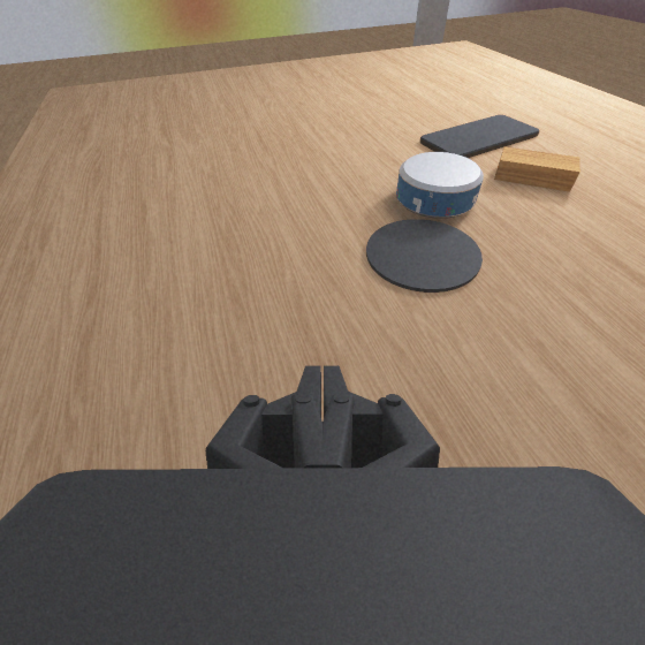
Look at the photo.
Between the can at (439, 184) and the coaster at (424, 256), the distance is 0.080 metres.
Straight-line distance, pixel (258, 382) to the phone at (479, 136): 0.458 metres.
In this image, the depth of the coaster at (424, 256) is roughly 0.332 metres.
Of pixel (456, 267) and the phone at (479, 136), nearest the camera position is pixel (456, 267).
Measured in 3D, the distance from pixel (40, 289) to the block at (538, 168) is 0.512 metres.
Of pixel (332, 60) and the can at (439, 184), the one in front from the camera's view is the can at (439, 184).
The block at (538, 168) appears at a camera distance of 0.404 metres.
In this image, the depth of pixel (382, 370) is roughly 0.255 metres.
